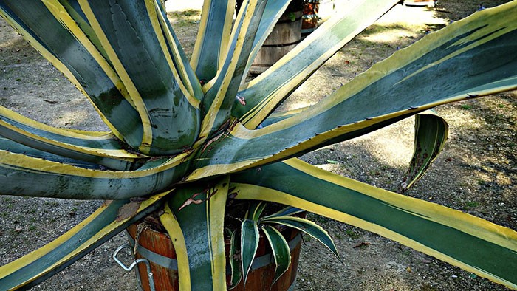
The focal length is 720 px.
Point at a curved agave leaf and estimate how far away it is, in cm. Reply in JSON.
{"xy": [425, 145], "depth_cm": 243.4}
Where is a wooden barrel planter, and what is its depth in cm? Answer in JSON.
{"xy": [278, 42], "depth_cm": 470.2}
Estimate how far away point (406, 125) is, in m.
4.269
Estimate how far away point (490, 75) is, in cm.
195.9
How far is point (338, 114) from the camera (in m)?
2.155
